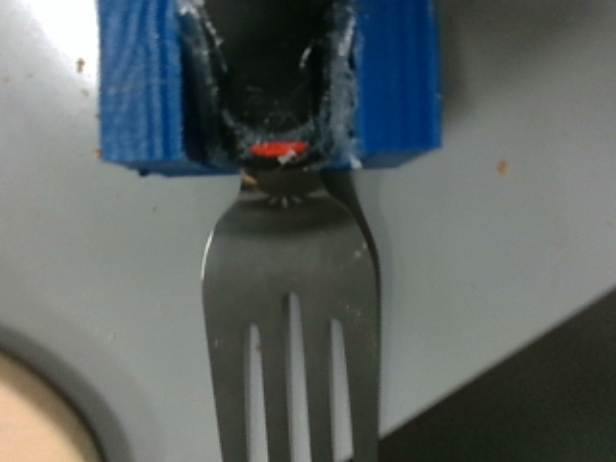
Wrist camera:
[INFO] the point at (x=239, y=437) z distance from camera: 15.6 centimeters
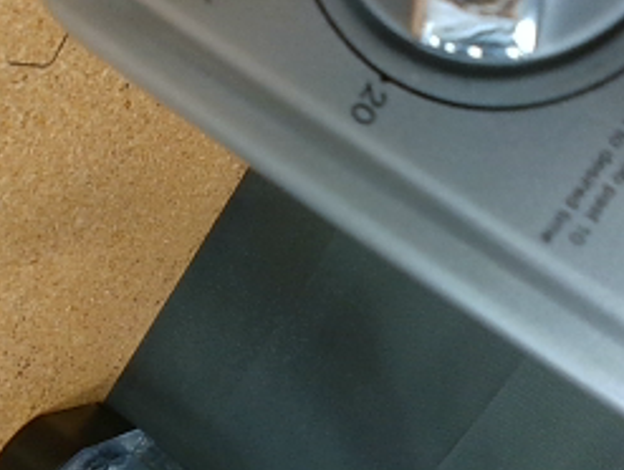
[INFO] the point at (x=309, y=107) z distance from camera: 8.3 centimeters
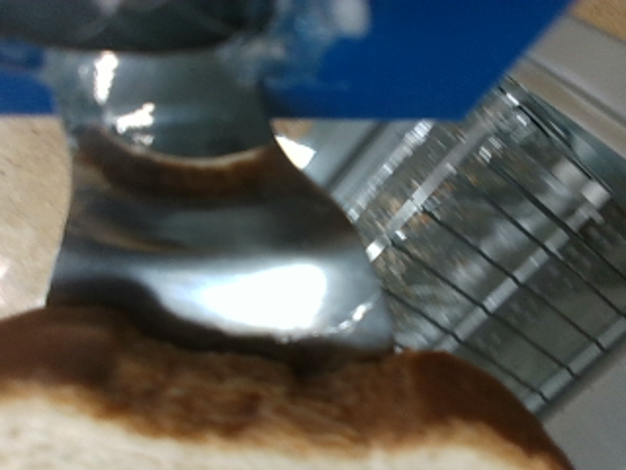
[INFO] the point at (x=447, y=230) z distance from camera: 29.8 centimeters
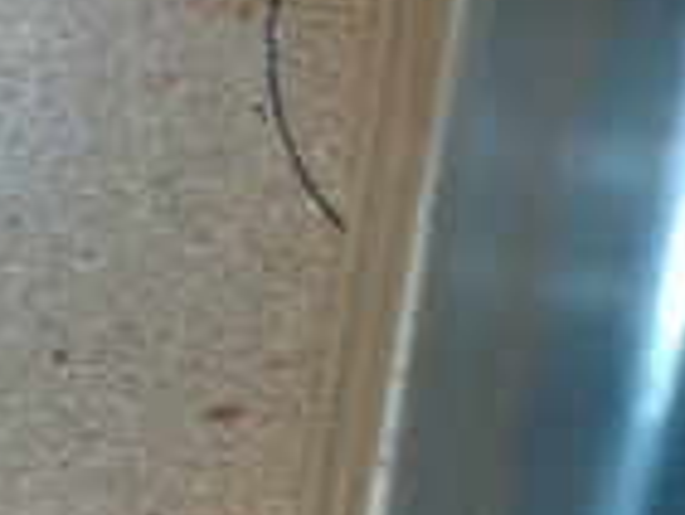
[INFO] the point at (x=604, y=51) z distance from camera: 22.2 centimeters
